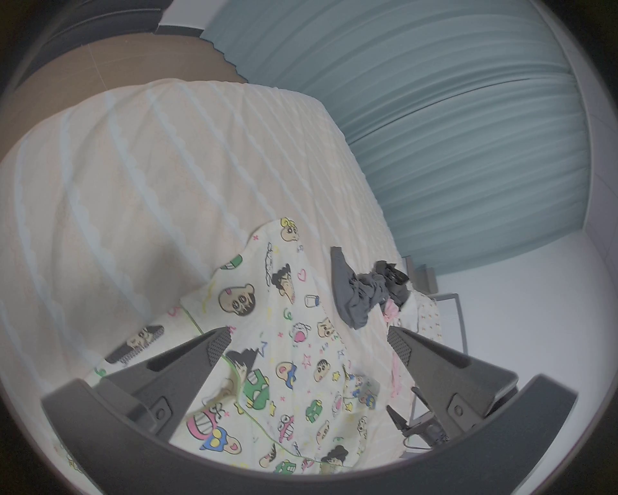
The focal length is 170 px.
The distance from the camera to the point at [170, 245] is 15.2 cm.
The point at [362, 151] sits 108.8 cm from the camera.
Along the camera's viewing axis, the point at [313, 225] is 37.3 cm out.
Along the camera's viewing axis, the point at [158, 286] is 13.3 cm out.
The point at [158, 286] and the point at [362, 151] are 133.1 cm apart.
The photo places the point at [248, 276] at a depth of 21.5 cm.
